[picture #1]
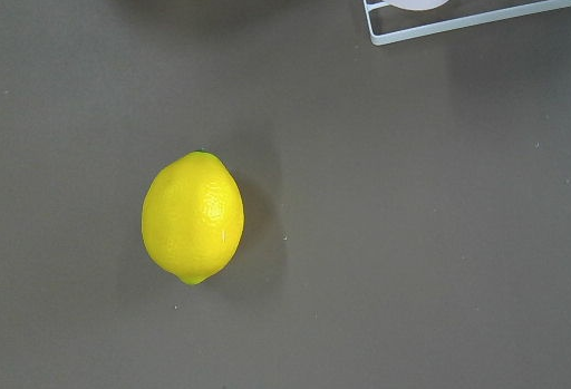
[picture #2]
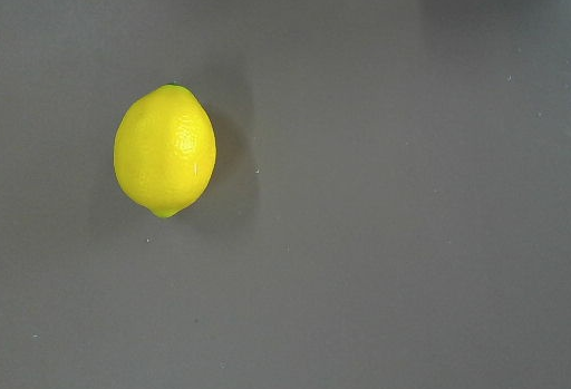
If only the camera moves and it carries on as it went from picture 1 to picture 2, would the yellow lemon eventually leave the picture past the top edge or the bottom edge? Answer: The top edge
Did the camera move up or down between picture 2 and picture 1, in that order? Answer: Up
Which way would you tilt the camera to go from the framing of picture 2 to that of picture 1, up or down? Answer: Up
